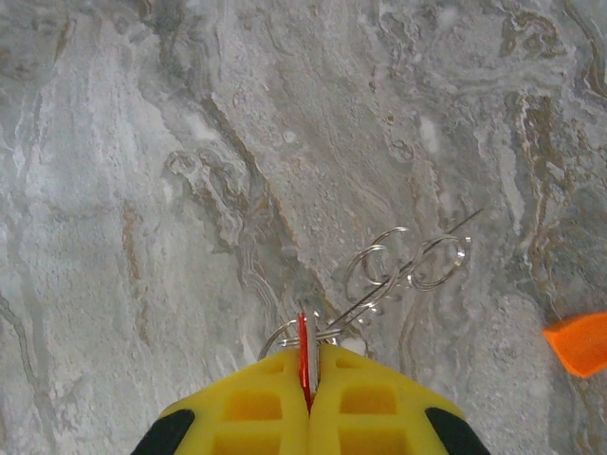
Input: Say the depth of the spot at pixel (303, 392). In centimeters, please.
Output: 7.0 cm.
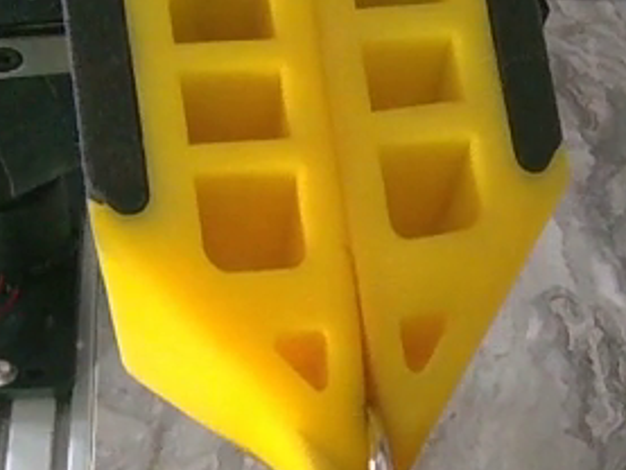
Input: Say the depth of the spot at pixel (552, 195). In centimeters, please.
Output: 9.5 cm.
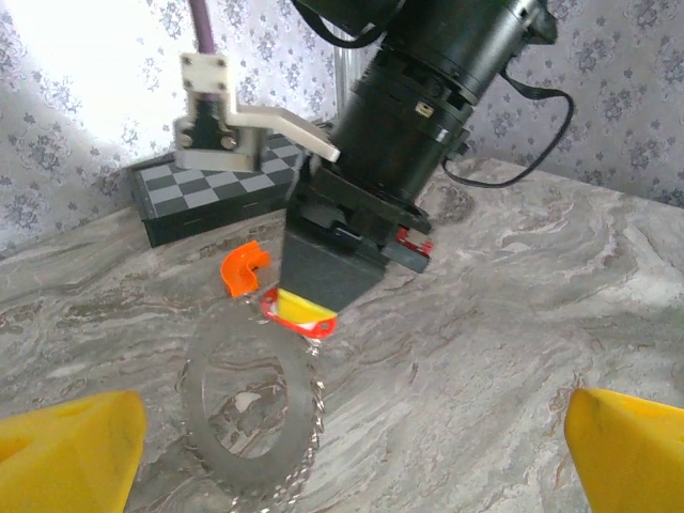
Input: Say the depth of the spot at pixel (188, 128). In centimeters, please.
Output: 18.5 cm.
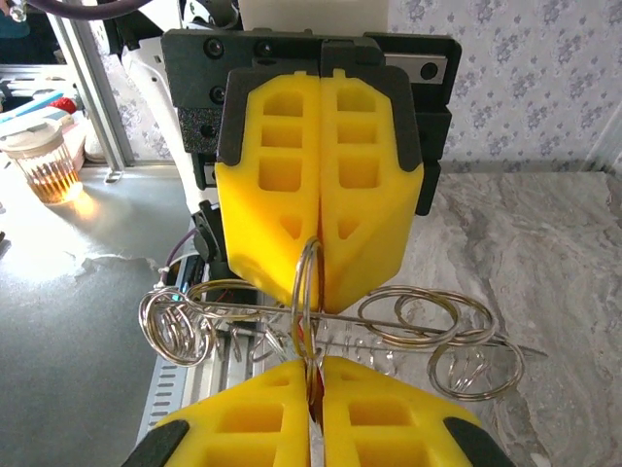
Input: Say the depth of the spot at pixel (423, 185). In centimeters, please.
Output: 15.1 cm.
